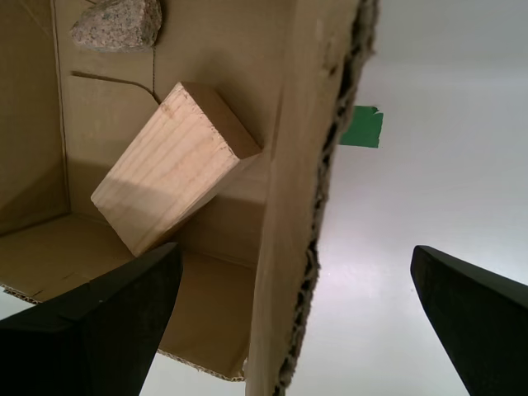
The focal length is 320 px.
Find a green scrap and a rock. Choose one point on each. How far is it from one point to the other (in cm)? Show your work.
Green scrap: at (364, 131), depth ≈ 21.1 cm
Rock: at (114, 25), depth ≈ 21.3 cm
Offset across the image ≈ 18.1 cm
Depth offset = 21.3 − 21.1 = 0.2 cm
Distance = √(offset across the image² + depth offset²) = √(18.1² + 0.2²) = 18.1 cm
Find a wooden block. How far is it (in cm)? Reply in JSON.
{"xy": [193, 144], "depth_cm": 20.3}
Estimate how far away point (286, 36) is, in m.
0.20
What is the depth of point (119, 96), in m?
0.26
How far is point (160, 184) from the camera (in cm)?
22.1
